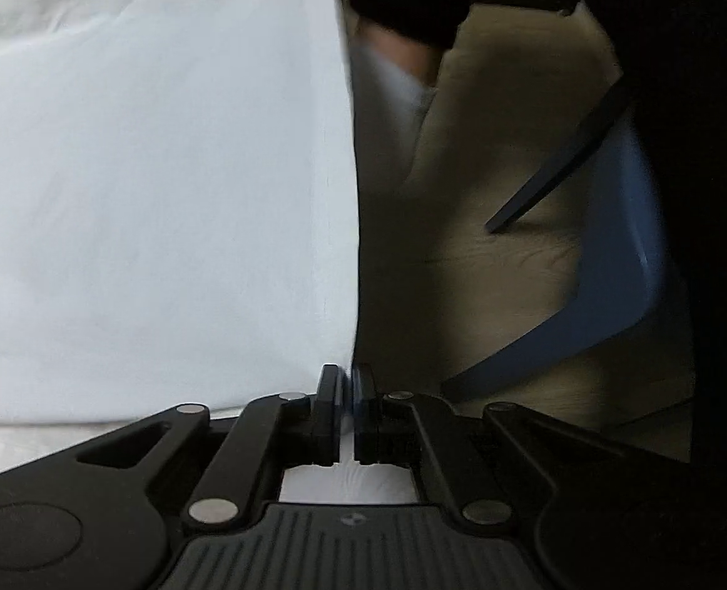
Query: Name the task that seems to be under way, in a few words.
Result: Handling or folding a white cloth
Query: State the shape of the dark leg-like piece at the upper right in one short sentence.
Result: It is long and straight, tapering to a narrow end.
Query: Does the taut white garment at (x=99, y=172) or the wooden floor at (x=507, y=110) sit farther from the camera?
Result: the wooden floor
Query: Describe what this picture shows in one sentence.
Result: A black two-fingered gripper holds the edge of a white cloth, with a wood-look floor and part of a blue object with a dark leg off to the right.
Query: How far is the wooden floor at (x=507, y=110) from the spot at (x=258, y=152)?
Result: Somewhere around 77.6 centimetres.
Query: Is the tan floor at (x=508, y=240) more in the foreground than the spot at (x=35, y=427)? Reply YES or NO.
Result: NO
